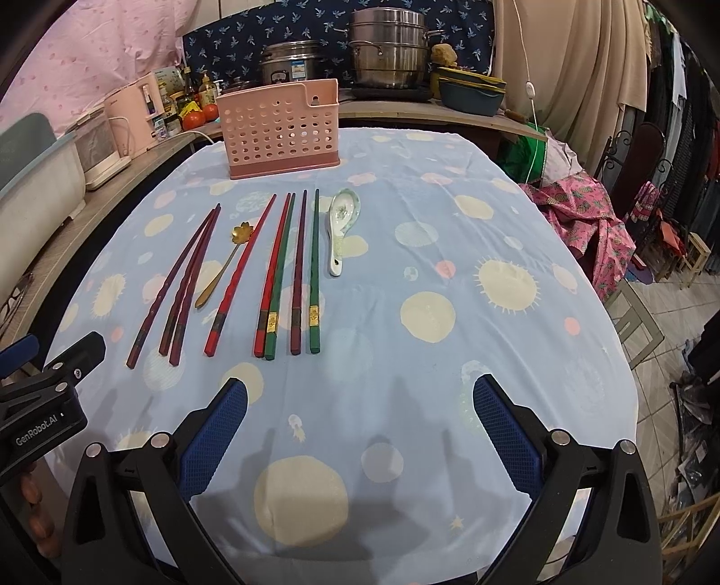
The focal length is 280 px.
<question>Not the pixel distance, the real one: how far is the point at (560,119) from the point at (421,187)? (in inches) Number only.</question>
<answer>48.9</answer>
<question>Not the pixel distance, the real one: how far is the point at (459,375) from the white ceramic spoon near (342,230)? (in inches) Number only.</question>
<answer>7.5</answer>
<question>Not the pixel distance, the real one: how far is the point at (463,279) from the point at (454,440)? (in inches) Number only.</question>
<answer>5.7</answer>
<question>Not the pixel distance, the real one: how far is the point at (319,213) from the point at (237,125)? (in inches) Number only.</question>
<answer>8.4</answer>
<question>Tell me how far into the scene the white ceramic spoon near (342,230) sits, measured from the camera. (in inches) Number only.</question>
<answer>11.5</answer>
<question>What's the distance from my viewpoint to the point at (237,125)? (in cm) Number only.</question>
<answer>32.8</answer>
